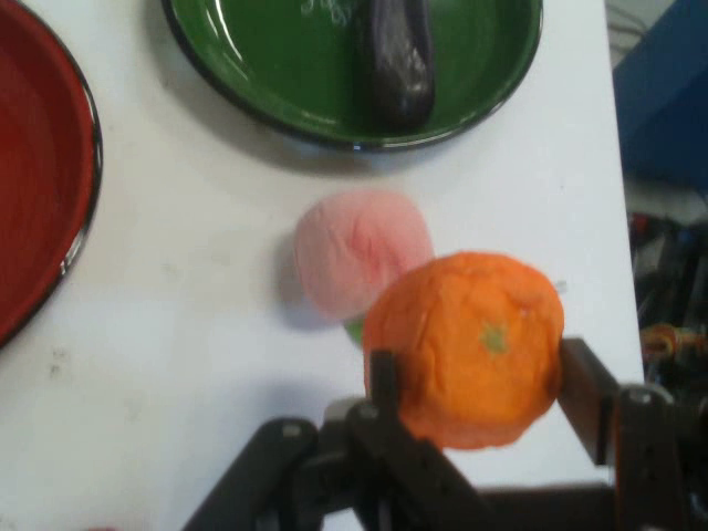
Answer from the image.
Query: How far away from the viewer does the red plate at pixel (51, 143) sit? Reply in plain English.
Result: Around 35 cm.
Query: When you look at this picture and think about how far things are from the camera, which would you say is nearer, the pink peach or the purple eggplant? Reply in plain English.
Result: That's the pink peach.
